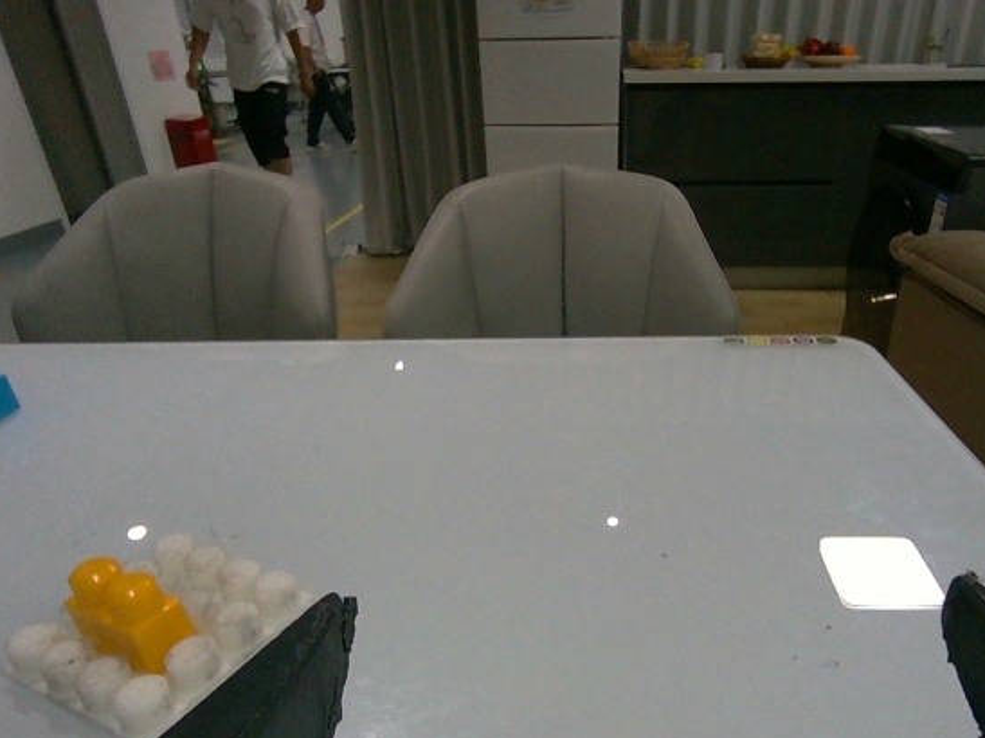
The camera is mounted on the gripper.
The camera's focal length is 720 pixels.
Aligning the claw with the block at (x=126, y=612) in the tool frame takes 24 centimeters to the left and 21 centimeters down.
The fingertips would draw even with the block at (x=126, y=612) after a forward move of 21 centimeters.
